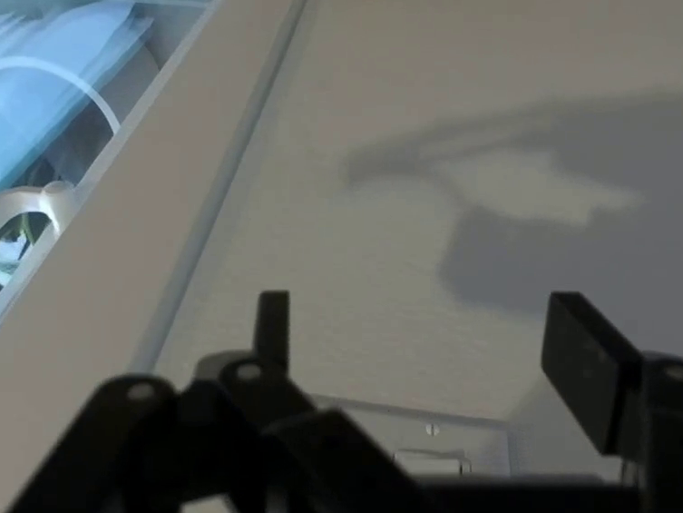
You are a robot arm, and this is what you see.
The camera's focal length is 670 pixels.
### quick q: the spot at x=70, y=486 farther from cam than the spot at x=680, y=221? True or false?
False

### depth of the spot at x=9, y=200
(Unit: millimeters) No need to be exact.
Approximately 484 mm

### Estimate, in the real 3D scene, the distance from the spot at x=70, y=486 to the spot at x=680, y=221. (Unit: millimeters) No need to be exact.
Approximately 451 mm

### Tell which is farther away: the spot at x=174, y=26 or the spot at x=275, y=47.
The spot at x=174, y=26

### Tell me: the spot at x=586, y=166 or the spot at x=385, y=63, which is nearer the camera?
The spot at x=586, y=166

